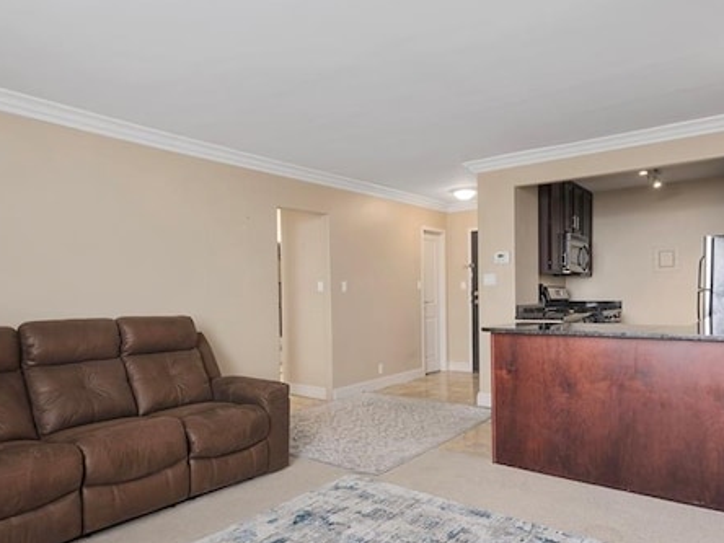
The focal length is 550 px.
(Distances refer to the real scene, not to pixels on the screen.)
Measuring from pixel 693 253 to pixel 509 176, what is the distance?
257 cm

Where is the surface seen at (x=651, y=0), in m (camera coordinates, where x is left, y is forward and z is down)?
(-1.23, 2.45, -1.16)

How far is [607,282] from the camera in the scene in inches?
273

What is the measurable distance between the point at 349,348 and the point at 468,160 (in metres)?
2.37

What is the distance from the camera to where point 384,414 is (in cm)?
512

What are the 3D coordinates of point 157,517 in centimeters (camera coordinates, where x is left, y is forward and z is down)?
(109, 283, 131)

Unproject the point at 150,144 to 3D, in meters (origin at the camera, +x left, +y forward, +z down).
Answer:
(1.63, 4.05, -0.98)

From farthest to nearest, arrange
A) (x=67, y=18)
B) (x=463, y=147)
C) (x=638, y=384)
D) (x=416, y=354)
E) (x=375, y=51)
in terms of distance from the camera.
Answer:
(x=416, y=354)
(x=463, y=147)
(x=638, y=384)
(x=375, y=51)
(x=67, y=18)

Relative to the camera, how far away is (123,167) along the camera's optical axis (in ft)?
12.6

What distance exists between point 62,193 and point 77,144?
368 mm

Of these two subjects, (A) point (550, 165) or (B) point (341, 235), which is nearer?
(A) point (550, 165)

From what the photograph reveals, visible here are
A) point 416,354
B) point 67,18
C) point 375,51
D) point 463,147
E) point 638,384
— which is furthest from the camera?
point 416,354

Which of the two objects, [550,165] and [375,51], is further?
[550,165]

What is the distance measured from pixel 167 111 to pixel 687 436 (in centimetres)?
372

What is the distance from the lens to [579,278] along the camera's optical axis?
709 cm

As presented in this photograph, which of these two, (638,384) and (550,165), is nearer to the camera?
(638,384)

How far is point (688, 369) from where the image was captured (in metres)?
3.23

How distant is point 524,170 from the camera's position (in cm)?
527

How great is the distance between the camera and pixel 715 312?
17.2ft

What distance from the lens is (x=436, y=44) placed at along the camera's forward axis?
2764 millimetres

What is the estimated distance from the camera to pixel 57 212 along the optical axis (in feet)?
11.3

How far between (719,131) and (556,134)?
1.11 meters

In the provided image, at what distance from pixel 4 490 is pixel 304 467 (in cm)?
190
